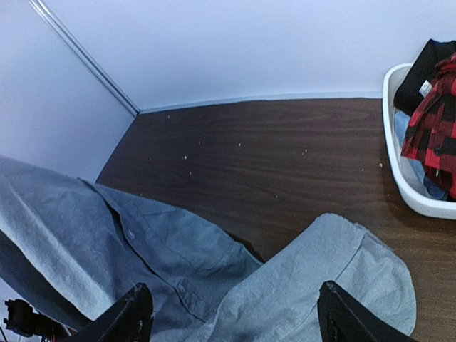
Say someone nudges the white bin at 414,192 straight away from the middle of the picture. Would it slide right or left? Right.
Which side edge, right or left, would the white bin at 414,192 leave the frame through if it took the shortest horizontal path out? Right.
